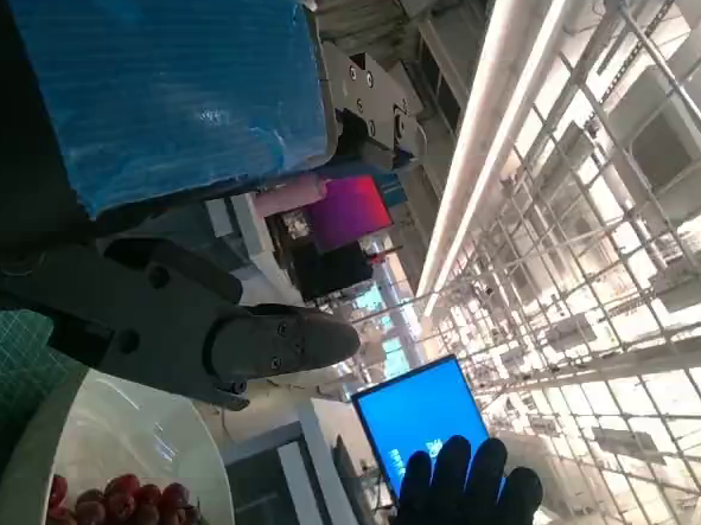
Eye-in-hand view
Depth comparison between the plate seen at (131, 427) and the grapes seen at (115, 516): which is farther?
plate
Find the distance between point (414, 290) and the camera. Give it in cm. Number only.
541
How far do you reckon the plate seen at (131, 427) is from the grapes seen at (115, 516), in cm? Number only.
11
